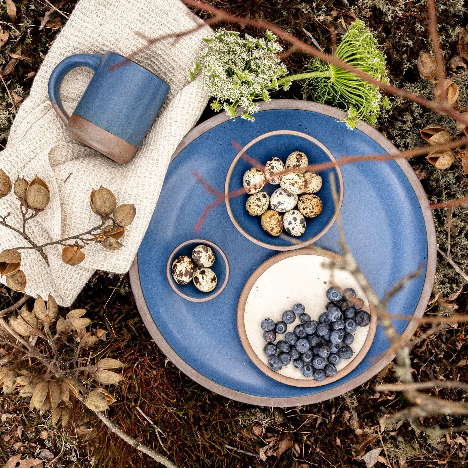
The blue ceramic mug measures 131 mm across.
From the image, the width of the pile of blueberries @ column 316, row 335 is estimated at 139 mm.
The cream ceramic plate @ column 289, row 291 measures 176 mm across.
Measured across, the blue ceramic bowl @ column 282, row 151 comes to 153 mm.
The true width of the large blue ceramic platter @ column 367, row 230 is 391 mm.
